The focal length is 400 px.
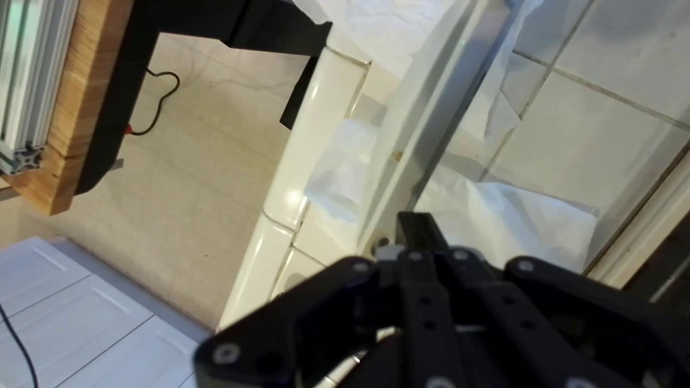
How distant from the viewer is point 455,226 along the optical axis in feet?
0.94

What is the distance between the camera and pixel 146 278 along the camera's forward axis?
1773 millimetres

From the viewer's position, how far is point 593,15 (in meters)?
0.24

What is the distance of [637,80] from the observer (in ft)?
0.80

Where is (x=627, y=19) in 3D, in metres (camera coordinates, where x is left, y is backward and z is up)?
(-0.168, -0.236, 0.105)

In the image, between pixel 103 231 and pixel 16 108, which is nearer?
pixel 16 108

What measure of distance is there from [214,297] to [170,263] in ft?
0.81

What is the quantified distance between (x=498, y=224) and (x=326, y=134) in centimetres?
14.9

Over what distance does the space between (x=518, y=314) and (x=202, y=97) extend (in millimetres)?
1492

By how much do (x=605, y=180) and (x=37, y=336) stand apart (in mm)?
1802

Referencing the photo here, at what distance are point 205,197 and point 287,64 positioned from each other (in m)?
0.62

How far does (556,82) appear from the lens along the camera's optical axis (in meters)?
0.26

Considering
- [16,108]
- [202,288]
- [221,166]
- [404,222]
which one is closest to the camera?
[404,222]

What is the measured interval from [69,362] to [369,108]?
1.59 m

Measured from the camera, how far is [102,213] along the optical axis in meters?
1.75

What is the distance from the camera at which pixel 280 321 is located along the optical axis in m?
0.10

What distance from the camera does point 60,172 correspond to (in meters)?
0.49

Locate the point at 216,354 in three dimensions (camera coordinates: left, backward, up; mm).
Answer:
(28, -85, -34)

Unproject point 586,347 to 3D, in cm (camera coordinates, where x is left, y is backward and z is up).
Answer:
(-6.4, -10.5, -4.1)

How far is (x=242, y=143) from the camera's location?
142.6cm

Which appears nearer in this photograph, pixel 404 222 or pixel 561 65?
pixel 404 222

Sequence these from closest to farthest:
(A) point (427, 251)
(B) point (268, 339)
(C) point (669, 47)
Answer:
(B) point (268, 339) < (A) point (427, 251) < (C) point (669, 47)

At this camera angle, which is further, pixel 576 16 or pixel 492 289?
pixel 576 16
